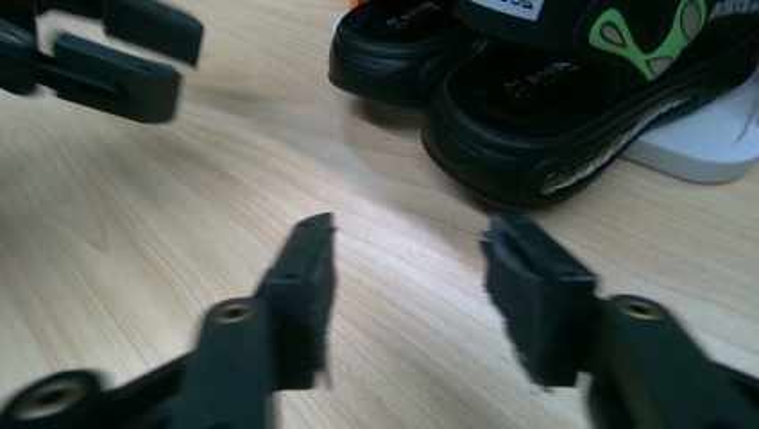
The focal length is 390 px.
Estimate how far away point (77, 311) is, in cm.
17.2
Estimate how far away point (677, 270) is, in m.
0.146
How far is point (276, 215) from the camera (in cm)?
18.9
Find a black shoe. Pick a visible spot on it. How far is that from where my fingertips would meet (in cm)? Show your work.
Where the fingertips would meet: pixel (409, 236), depth ≈ 11.2 cm
Black shoe: pixel (401, 42), depth ≈ 17.9 cm
Forward = object depth − fingertip depth = 17.9 − 11.2 = 6.7 cm
Right of the fingertips ≈ 0.2 cm
Down from the fingertips ≈ -8.6 cm
Straight-line distance = √(forward² + right² + down²) = √(6.7² + 0.2² + (-8.6)²) = 10.9 cm
